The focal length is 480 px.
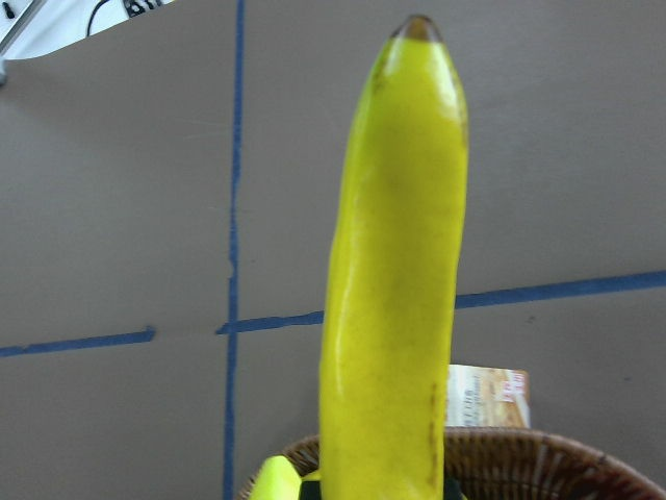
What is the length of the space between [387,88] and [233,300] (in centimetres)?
34.8

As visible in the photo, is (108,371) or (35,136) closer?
(108,371)

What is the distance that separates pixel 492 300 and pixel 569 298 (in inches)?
1.97

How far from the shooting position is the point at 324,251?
0.408m

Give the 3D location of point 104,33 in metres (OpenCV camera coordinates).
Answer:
(-0.295, -0.275, 0.616)

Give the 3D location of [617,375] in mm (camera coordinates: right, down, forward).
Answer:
(179, 81, 304)

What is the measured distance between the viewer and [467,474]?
0.995ft

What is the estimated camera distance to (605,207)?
33.3 cm

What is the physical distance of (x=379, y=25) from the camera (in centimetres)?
45.1

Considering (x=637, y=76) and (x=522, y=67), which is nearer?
(x=637, y=76)

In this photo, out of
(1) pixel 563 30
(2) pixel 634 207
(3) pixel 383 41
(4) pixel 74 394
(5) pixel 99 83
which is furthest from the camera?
(5) pixel 99 83

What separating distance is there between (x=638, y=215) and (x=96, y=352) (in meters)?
0.483

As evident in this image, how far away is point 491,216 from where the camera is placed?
0.362 m

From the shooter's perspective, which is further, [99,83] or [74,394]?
[99,83]

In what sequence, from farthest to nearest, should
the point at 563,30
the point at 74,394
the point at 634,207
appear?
1. the point at 74,394
2. the point at 563,30
3. the point at 634,207

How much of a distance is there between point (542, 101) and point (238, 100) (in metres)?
0.289

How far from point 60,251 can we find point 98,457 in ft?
0.751

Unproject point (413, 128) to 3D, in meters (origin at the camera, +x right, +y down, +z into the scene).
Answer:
(0.017, -0.026, 0.105)

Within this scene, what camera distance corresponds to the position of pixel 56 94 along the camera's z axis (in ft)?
2.035

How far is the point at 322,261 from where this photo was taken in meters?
0.406

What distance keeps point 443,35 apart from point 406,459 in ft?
1.307

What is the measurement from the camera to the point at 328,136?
0.438 m

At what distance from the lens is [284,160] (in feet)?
1.477
